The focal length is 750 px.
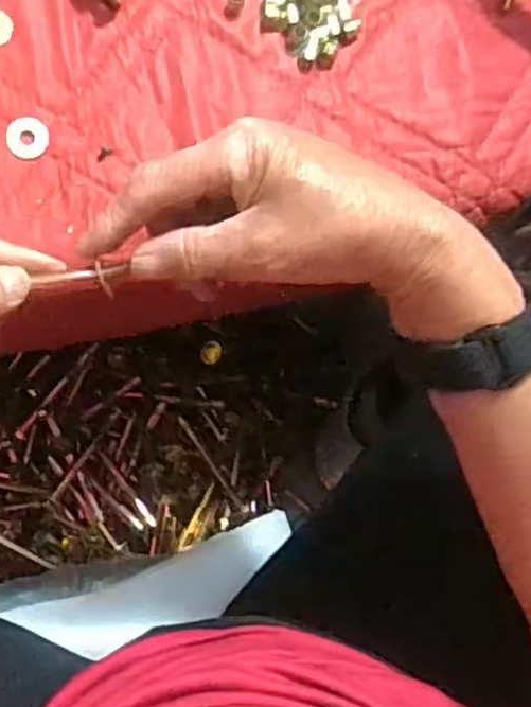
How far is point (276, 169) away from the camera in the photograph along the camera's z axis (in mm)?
296

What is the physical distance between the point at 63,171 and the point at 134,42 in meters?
0.09

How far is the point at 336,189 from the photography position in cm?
29.9

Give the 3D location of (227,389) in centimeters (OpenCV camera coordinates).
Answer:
(-4.0, 3.5, 73.3)

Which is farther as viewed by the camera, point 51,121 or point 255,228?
point 51,121

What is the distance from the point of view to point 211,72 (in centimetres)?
42.0

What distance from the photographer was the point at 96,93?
401 mm

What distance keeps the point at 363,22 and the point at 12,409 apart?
39.3 centimetres

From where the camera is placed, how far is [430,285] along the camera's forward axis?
1.019 feet

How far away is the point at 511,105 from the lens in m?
0.47

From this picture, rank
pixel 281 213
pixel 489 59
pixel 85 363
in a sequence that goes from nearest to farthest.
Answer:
pixel 281 213 < pixel 489 59 < pixel 85 363

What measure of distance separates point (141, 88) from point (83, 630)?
0.33 m

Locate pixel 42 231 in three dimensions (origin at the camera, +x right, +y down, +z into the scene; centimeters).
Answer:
(-11.7, -6.4, 38.1)

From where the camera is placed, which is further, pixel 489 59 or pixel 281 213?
pixel 489 59

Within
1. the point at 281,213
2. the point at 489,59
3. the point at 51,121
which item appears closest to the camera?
the point at 281,213

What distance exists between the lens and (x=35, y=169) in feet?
1.27

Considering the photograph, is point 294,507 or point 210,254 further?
point 294,507

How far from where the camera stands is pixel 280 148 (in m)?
0.30

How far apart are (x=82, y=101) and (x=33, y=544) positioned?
37.4cm

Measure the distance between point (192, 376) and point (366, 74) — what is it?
13.35 inches

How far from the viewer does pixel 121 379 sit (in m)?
0.65

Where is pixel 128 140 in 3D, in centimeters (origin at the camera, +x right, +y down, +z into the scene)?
(-7.5, -11.5, 40.1)

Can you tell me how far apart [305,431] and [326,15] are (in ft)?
1.51
